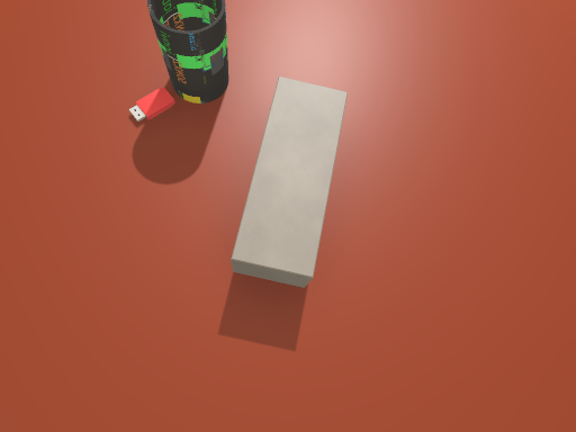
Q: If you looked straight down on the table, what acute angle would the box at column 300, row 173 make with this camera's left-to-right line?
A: 78 deg.
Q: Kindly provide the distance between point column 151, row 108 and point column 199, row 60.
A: 75 mm.
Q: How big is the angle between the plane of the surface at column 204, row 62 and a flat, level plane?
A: 89 deg.
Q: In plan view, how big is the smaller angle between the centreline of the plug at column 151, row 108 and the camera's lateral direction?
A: 40 deg.
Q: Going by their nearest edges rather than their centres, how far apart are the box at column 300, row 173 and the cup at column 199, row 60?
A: 51 mm.
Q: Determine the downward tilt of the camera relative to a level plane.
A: 71 deg.
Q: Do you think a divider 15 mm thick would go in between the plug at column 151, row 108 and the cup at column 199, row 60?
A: Nope.
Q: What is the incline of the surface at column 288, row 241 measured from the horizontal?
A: 0 deg.
